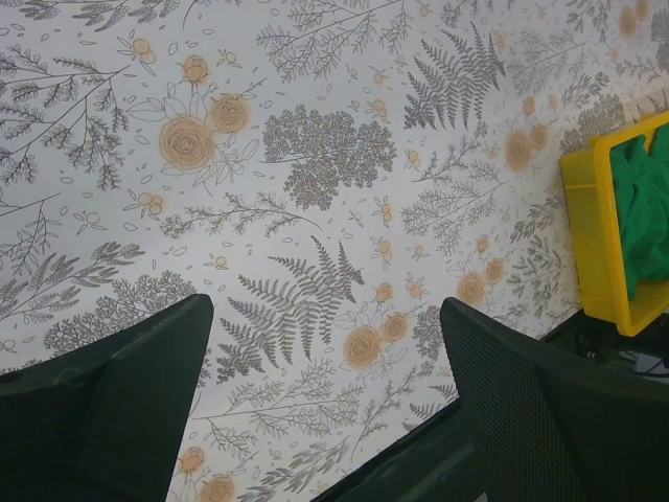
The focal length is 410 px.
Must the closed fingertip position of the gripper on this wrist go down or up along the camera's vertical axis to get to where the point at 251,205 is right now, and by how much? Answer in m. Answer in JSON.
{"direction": "up", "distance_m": 0.058}

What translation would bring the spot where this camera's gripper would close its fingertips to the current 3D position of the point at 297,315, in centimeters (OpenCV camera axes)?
(-2.4, 3.5, 21.0)

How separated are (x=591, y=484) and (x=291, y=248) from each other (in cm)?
29.7

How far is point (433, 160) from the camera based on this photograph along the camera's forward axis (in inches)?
16.31

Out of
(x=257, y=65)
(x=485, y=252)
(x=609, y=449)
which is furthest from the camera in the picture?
(x=485, y=252)

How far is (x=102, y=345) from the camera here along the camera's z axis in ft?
0.315

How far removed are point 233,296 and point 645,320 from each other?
511 millimetres

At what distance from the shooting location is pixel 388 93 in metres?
0.384

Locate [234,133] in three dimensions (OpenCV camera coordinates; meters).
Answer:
(-0.072, -0.095, 0.322)

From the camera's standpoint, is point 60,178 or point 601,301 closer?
point 60,178

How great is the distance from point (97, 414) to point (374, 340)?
33.8 centimetres

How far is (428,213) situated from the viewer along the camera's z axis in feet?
1.368

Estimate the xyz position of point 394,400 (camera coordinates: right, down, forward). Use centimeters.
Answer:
(7.0, 14.8, 41.7)

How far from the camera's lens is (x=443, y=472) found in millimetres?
456

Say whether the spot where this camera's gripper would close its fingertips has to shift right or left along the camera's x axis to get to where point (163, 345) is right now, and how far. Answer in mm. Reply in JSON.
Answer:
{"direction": "left", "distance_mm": 42}

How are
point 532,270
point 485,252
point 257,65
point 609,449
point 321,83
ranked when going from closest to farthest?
1. point 609,449
2. point 257,65
3. point 321,83
4. point 485,252
5. point 532,270

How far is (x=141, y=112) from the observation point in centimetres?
29.1

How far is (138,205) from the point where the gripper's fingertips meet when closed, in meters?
0.205

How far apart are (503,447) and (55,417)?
9.3 cm

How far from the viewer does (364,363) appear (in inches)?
15.58

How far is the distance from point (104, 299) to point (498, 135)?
42.0 centimetres

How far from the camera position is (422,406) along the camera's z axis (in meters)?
0.435

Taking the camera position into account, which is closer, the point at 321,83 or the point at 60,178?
the point at 60,178

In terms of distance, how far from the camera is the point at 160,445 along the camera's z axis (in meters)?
0.107

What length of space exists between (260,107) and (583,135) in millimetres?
434

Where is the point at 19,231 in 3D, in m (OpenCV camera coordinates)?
(-0.200, -0.015, 0.264)

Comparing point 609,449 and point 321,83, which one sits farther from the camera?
point 321,83
